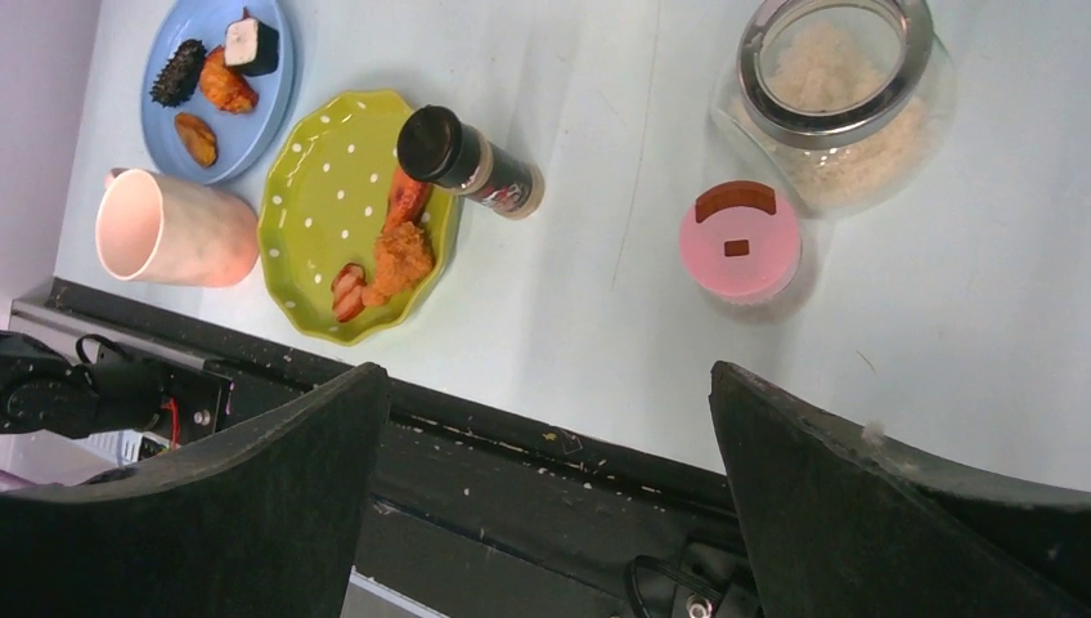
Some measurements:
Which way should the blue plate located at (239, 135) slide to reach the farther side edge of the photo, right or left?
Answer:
right
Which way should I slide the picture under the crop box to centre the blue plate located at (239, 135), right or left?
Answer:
right
